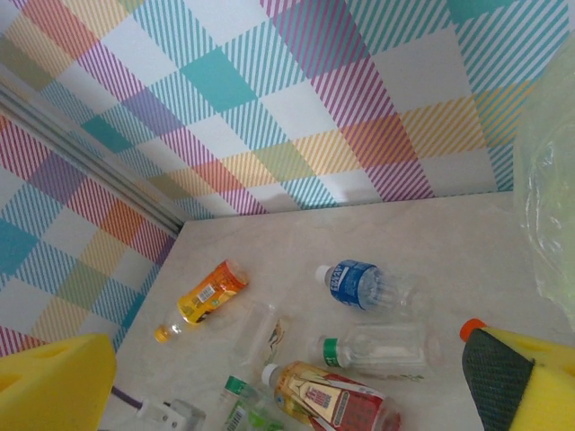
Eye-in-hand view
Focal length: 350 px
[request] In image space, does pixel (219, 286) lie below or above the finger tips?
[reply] above
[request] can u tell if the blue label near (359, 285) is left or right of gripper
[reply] right
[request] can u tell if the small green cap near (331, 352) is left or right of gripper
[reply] right
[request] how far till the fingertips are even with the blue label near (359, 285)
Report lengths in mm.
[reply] 306mm
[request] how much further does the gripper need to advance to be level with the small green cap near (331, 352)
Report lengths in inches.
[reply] 10.0in
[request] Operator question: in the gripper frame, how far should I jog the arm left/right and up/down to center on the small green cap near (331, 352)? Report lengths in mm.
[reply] 57mm right and 277mm down
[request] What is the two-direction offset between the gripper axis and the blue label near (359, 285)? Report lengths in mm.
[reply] 97mm right and 212mm down
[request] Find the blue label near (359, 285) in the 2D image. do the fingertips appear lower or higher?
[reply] lower
